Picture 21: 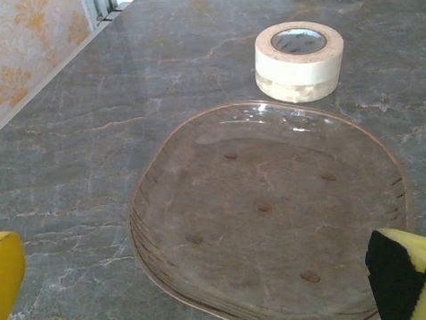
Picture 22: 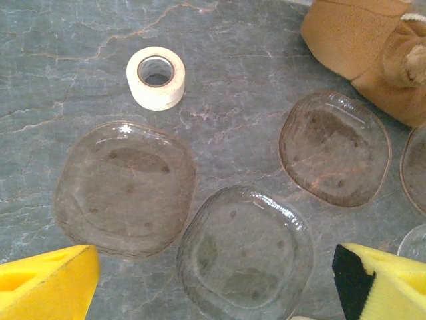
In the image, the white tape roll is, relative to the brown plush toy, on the left.
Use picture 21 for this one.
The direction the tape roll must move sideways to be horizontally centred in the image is left.
